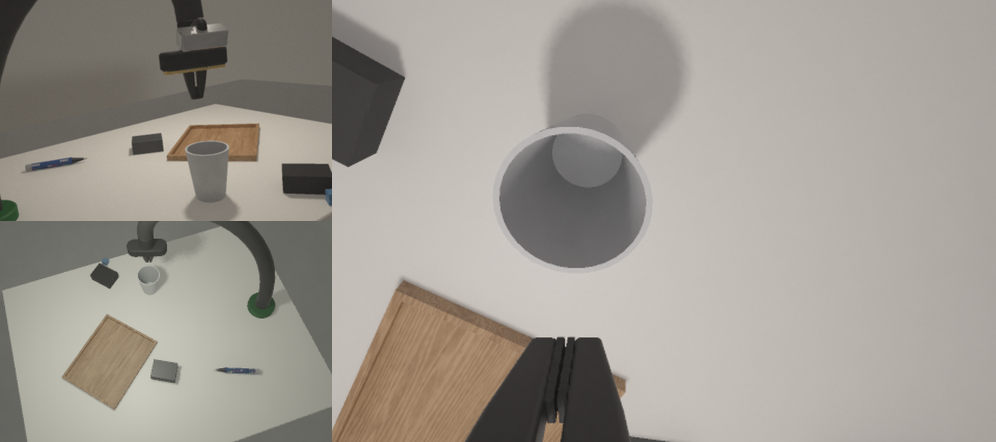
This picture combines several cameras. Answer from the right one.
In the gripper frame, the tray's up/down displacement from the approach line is 0.210 m down.
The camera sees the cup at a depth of 0.260 m.
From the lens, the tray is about 0.350 m away.
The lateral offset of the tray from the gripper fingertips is 0.155 m to the left.
